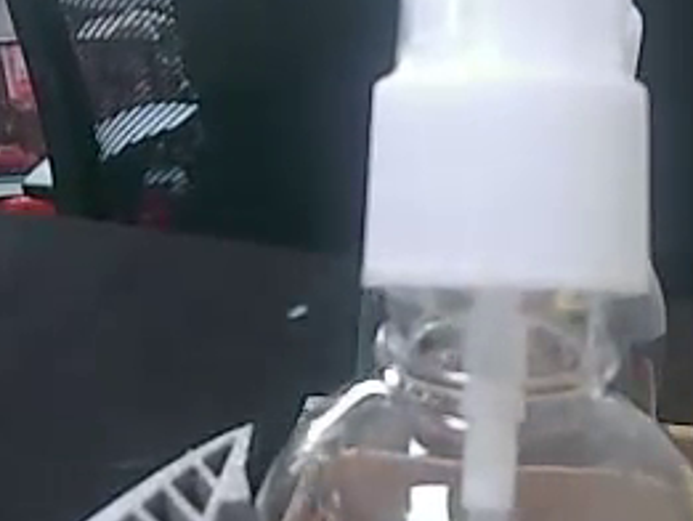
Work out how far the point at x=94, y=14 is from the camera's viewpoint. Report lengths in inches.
28.0 inches
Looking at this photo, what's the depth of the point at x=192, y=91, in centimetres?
70.8 centimetres
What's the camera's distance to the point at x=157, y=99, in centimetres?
73.0 centimetres
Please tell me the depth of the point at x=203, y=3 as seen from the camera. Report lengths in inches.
25.8 inches
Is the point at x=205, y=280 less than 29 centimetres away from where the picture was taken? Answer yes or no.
No
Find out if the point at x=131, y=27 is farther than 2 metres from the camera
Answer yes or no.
No
